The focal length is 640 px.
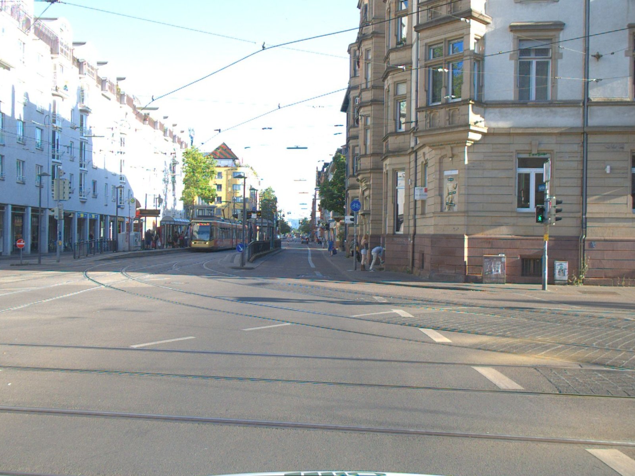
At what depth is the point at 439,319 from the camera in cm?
1230

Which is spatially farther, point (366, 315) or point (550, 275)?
point (550, 275)

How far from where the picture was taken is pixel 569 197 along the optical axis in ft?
78.1

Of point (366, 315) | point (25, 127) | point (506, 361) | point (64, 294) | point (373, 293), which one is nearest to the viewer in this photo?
point (506, 361)

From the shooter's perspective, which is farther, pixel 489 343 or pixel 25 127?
pixel 25 127

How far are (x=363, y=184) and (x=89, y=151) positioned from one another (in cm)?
3052

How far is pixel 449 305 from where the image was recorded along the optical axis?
1500 cm

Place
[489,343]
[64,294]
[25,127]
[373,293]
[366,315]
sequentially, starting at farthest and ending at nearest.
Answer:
[25,127]
[373,293]
[64,294]
[366,315]
[489,343]

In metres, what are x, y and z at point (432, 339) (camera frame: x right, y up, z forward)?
(1.76, -1.48, 9.87)

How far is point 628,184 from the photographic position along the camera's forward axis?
23.4 metres

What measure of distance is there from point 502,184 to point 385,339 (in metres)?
15.8

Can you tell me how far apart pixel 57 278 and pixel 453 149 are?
1487 centimetres

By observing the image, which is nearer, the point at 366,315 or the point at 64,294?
the point at 366,315

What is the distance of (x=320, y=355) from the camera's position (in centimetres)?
835

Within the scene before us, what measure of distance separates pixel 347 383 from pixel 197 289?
11353mm

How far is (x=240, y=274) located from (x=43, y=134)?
32600mm

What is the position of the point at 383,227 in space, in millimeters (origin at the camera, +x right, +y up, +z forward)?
(3374, 492, 32964)

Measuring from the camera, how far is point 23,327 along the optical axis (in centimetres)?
1002

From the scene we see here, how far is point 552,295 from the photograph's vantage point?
19546 millimetres

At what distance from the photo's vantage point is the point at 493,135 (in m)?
24.1

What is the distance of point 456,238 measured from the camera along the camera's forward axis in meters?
24.3

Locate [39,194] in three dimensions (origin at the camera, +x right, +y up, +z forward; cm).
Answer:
(-2160, 322, 4916)

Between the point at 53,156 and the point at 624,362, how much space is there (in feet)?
168
